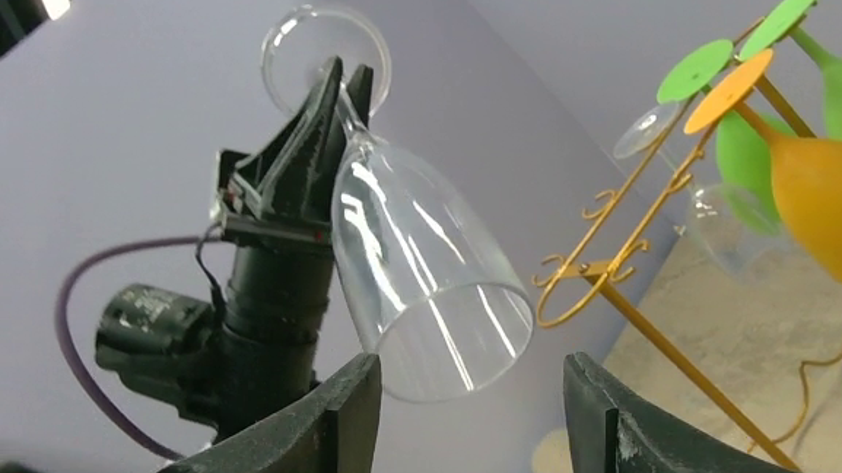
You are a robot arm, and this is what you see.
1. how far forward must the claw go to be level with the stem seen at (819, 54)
approximately 32.6 centimetres
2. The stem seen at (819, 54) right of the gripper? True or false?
true
